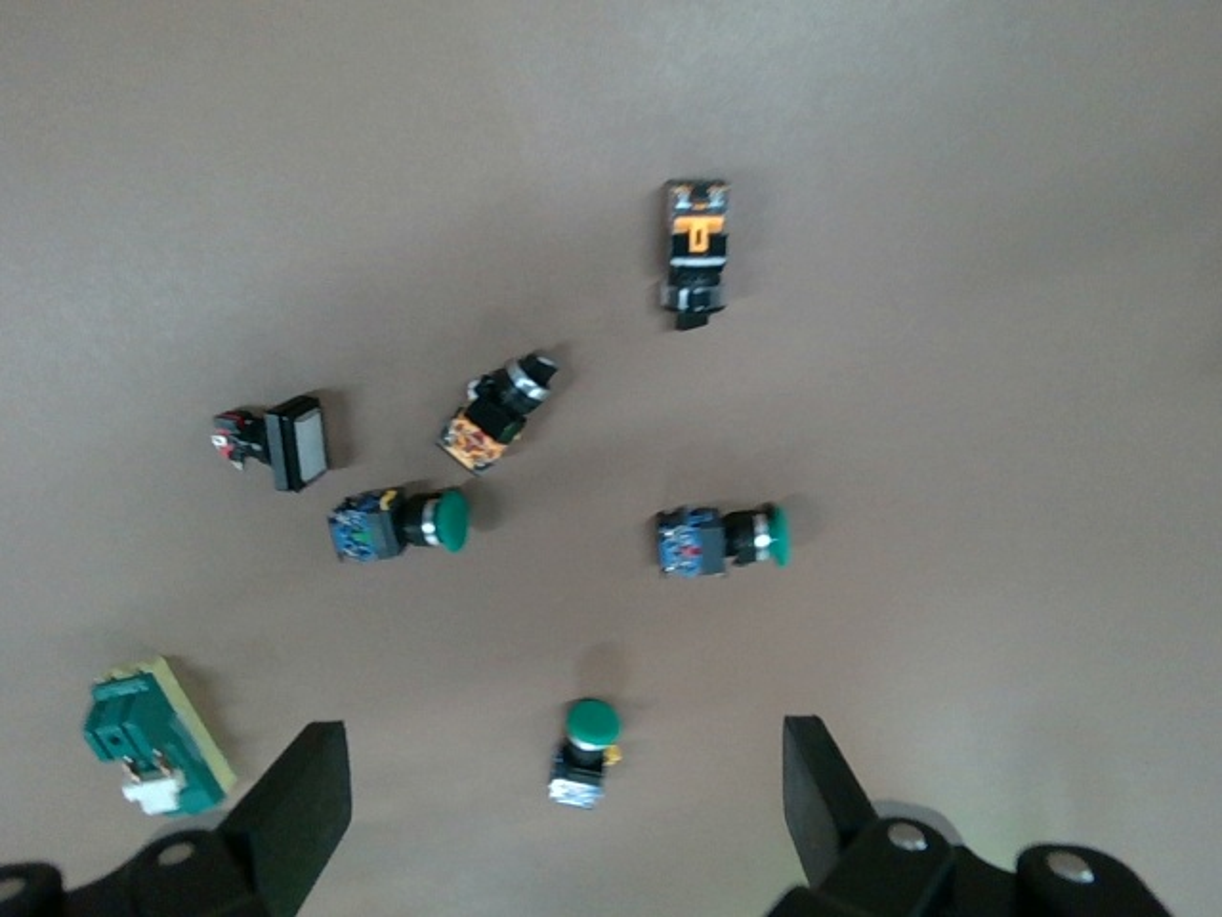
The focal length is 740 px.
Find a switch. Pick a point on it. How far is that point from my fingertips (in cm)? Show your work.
Where the fingertips would meet: at (566, 730), depth ≈ 16.4 cm
Switch: at (147, 734), depth ≈ 49.8 cm
Forward = object depth - fingertip depth = 49.8 - 16.4 = 33.4 cm
Right of the fingertips ≈ -30.7 cm
Down from the fingertips ≈ 12.6 cm
Distance = sqrt(forward^2 + right^2 + down^2) = sqrt(33.4^2 + (-30.7)^2 + 12.6^2) = 47.1 cm
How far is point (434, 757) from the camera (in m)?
0.556
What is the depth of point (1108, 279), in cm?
40.7
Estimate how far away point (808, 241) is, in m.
0.403
